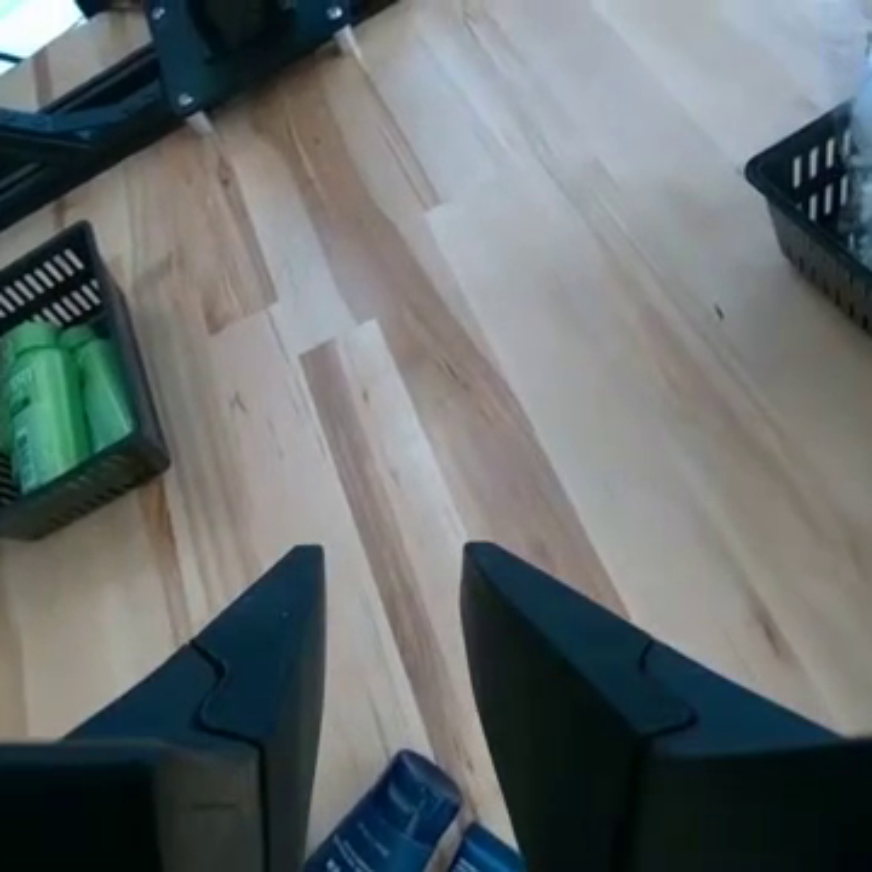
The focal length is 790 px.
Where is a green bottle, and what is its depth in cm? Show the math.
Pixel: (42, 398)
Endpoints: (9, 410), (81, 400)
Apparent size = √((81 − 9)² + (410 − 400)²) = 73 px
Actual size ≈ 3.7 cm
Distance = focal length × actual size / apparent size = 790 × 3.7 / 73 = 40.0 cm
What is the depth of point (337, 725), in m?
0.317
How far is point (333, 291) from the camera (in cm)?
41.5
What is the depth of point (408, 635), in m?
0.322
